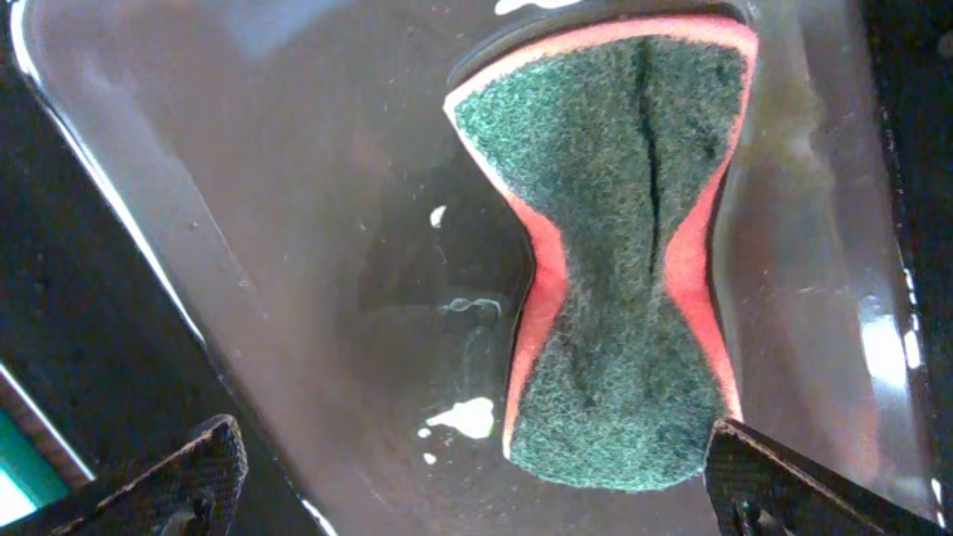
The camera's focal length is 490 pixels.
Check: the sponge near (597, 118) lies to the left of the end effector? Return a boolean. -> false
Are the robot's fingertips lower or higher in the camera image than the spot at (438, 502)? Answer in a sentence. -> In the camera image, the robot's fingertips appear higher than the spot at (438, 502).
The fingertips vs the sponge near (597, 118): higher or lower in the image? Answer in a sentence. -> The fingertips are lower in the image.
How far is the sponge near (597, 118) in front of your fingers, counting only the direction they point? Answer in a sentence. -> Only counting the approach direction, the sponge near (597, 118) is forward of the fingertip plane by 0.4 inches.
